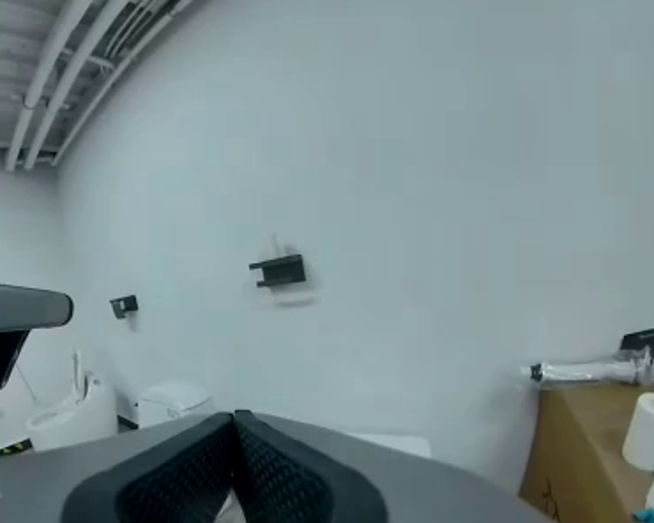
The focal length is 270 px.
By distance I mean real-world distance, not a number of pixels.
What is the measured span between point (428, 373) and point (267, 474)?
0.878 meters

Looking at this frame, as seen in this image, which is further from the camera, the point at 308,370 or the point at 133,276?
the point at 133,276

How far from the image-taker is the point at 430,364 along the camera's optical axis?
0.831 metres

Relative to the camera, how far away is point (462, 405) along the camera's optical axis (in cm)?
80.0

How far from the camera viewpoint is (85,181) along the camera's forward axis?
1.438m

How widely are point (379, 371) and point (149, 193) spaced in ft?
4.473

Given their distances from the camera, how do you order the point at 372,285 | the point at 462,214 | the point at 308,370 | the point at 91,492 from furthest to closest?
the point at 308,370, the point at 372,285, the point at 462,214, the point at 91,492

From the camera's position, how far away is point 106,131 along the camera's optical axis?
4.243 ft

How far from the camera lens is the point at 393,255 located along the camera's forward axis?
848 millimetres

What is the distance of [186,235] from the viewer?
1117 mm

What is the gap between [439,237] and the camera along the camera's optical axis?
2.640 feet

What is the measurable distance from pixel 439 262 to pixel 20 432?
2.913 metres

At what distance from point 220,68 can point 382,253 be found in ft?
3.347

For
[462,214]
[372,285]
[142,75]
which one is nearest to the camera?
[462,214]

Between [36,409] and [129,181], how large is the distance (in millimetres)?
2042

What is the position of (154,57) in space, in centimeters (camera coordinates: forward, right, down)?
(109.3, -85.4, -119.4)

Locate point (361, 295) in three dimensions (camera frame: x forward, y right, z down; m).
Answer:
(0.888, 0.113, 0.109)

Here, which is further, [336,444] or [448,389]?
[448,389]

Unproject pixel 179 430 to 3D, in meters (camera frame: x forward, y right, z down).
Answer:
(0.076, -0.050, 0.063)

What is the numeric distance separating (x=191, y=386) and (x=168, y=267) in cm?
60.7

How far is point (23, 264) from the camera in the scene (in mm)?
1281

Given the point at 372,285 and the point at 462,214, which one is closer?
the point at 462,214

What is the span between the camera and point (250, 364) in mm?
1054
